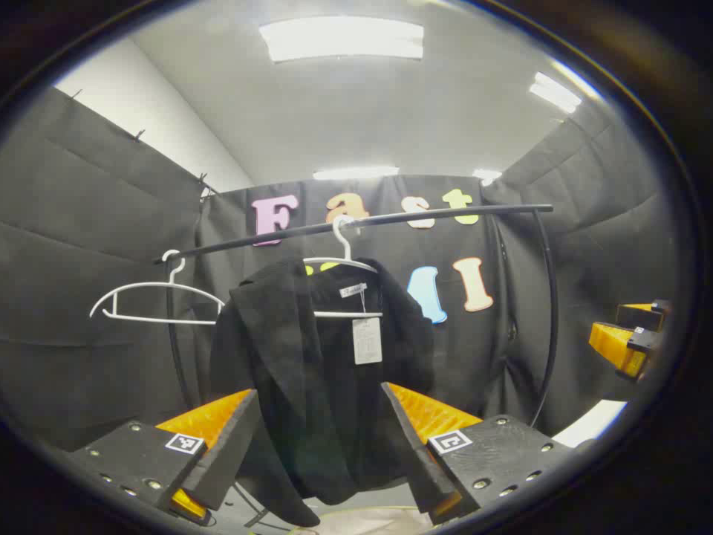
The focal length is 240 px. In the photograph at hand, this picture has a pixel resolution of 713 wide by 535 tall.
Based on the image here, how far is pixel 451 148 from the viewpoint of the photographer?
2269 mm

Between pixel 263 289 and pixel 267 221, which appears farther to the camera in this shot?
pixel 267 221

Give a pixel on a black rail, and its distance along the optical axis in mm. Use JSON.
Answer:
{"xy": [376, 219], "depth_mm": 439}

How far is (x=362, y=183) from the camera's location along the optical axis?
4.633 feet

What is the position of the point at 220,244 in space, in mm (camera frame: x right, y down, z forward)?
(-295, -61, 458)

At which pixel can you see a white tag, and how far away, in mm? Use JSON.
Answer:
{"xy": [366, 341], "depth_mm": 416}

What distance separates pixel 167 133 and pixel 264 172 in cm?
161.6

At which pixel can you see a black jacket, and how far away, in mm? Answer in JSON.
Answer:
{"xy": [302, 371], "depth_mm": 257}

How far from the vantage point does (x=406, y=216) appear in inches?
17.02

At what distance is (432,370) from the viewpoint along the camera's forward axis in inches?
14.03

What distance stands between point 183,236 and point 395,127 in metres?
2.309

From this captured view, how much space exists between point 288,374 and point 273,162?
9.740 ft

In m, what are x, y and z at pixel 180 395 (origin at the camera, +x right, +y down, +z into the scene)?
(-0.801, 0.703, 0.733)

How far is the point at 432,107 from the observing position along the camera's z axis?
5.754 ft

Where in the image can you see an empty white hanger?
(154,300)

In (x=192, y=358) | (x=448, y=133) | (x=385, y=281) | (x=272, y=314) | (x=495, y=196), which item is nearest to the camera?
(x=272, y=314)

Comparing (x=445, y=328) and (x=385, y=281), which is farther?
(x=445, y=328)

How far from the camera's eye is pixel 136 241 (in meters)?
0.734

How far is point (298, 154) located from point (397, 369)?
2.835 m

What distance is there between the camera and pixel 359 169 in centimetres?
281.1

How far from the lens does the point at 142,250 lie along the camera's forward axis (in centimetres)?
77.2
